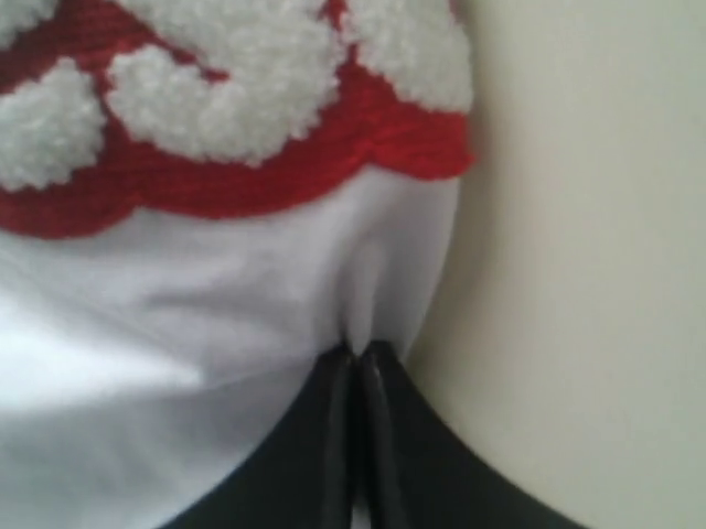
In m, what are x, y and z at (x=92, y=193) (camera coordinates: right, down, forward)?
(-0.045, -0.008, 0.095)

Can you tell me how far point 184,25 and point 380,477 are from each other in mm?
74

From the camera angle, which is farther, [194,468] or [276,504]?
[194,468]

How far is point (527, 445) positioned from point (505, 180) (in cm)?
5.4

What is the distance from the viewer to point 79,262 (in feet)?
0.331

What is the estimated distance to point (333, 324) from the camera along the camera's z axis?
10.9 cm

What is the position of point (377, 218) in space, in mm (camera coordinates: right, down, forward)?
(5, -4, 103)

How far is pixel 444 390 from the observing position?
115 millimetres

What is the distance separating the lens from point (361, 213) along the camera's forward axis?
101 millimetres

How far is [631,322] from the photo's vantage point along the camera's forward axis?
99 mm

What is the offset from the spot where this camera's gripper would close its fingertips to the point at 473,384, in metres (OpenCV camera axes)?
(0.024, -0.002, -0.007)

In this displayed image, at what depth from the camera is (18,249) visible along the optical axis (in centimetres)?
9.9

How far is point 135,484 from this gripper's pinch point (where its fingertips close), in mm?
53

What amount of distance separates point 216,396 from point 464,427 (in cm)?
5.2

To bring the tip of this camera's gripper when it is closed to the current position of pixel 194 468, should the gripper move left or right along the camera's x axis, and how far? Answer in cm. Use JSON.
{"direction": "left", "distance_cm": 3.5}

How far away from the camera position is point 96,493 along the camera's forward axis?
12.0 centimetres

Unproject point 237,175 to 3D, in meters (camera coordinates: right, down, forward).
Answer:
(-0.020, -0.011, 0.097)

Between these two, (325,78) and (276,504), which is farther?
(325,78)

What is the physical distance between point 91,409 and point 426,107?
89mm

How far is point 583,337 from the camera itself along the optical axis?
10.3cm

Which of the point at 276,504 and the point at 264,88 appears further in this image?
the point at 264,88

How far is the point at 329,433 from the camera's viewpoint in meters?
0.080

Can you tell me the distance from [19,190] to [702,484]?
13.2 cm

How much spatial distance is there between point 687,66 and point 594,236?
0.102 feet
